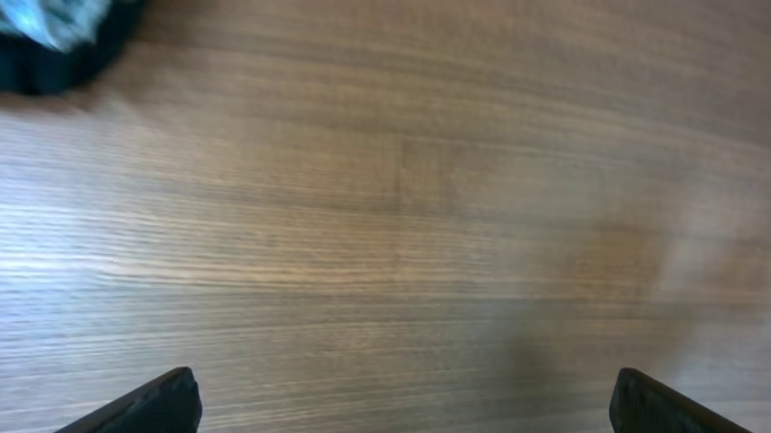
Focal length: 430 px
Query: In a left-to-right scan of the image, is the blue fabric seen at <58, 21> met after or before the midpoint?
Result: before
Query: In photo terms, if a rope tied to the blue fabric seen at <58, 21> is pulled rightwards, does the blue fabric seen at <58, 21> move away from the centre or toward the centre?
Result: toward the centre
